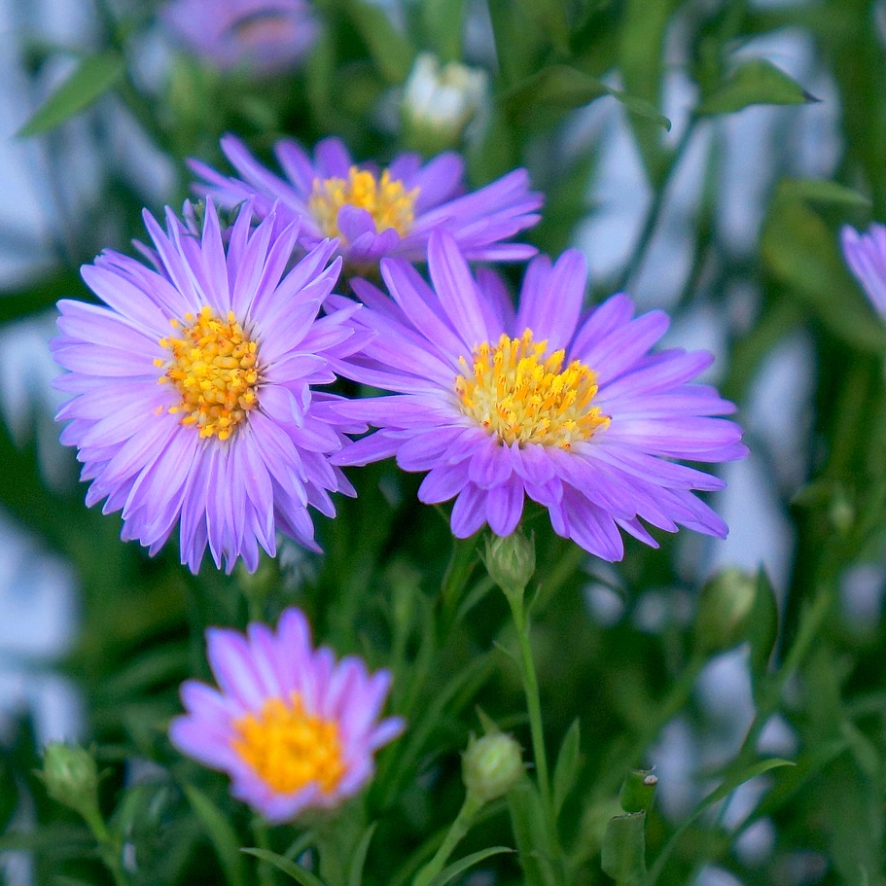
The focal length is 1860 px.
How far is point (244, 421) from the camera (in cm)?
13.7
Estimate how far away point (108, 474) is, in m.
0.130
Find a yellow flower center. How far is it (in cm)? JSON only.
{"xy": [530, 393], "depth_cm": 13.9}
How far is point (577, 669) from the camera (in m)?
0.179
